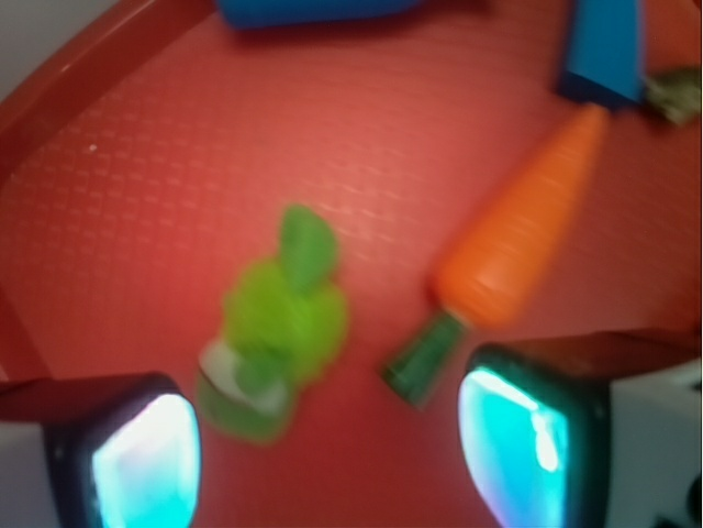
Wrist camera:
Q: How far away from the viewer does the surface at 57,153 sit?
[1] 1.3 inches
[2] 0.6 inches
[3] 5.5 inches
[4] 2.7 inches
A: [3] 5.5 inches
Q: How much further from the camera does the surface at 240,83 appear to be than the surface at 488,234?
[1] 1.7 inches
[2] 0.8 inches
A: [2] 0.8 inches
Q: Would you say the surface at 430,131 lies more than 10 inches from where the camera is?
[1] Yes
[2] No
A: [2] No
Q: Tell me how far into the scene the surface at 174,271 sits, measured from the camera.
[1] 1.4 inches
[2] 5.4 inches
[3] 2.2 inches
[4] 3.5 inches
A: [2] 5.4 inches
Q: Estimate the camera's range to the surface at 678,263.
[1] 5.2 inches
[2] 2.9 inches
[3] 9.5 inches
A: [1] 5.2 inches
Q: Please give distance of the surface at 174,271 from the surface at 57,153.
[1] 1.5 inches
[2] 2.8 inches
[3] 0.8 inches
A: [2] 2.8 inches
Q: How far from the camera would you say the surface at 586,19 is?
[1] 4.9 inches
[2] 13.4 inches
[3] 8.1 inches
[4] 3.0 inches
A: [1] 4.9 inches
